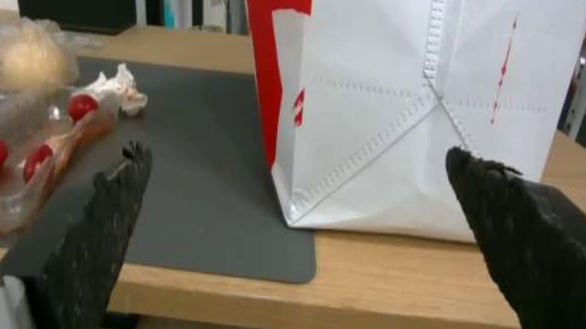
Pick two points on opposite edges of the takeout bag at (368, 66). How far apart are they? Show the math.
Physical size ≈ 24.3 cm
Edges: (255, 66), (574, 66)
Apparent size = 574 − 255 = 319 px
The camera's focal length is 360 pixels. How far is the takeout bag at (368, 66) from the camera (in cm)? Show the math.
Distance = focal length × physical size ÷ apparent size = 360 × 24.3 ÷ 319 = 27.4 cm
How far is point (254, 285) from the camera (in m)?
0.262
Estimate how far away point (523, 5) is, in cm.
24.7
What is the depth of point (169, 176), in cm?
36.0
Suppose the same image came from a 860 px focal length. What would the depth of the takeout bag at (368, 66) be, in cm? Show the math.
Distance = focal length × physical size ÷ apparent size = 860 × 24.3 ÷ 319 = 65.5 cm
